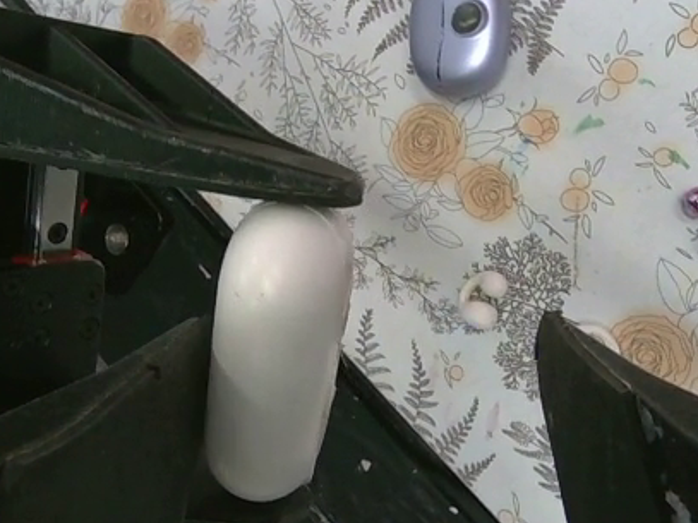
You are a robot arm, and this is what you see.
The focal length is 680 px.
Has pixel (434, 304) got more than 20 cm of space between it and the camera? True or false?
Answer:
True.
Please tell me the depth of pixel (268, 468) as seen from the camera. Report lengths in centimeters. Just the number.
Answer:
14.3
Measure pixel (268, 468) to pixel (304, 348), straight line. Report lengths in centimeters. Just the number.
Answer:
2.8
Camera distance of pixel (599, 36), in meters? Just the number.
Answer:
0.298
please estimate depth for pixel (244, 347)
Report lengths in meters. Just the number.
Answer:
0.136
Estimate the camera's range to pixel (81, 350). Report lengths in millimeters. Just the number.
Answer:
191
